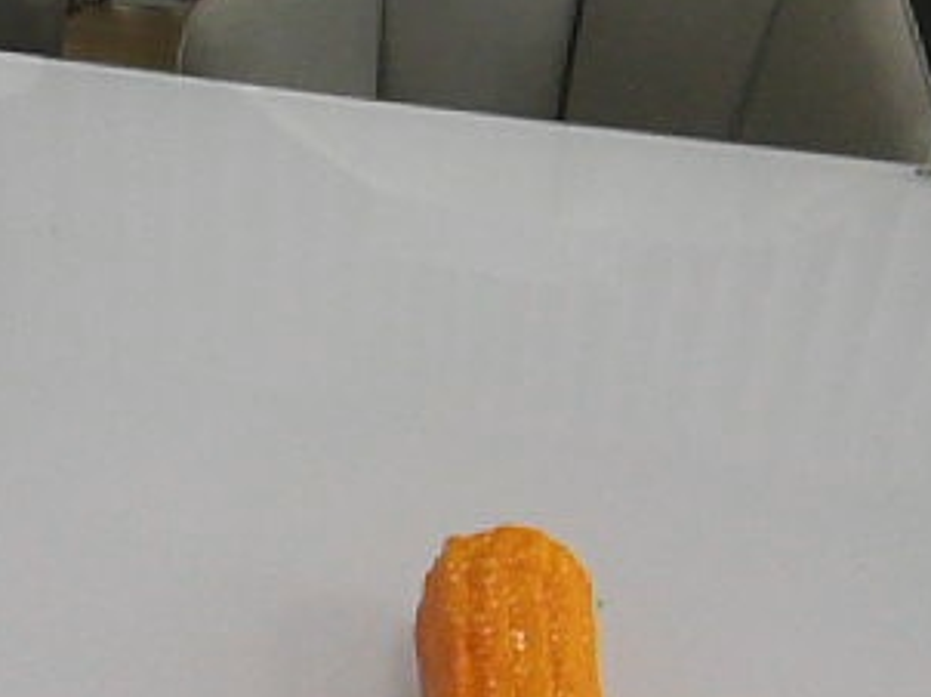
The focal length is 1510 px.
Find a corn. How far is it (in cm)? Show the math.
Pixel: (510, 670)
Opposite edges: (422, 687), (596, 665)
Apparent span = √((596 − 422)² + (687 − 665)²) = 175 px
Real span ≈ 4.2 cm
Distance = focal length × real span ÷ apparent span = 1510 × 4.2 ÷ 175 = 36.2 cm
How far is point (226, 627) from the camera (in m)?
0.426
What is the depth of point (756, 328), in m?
0.648
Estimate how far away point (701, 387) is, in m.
0.590
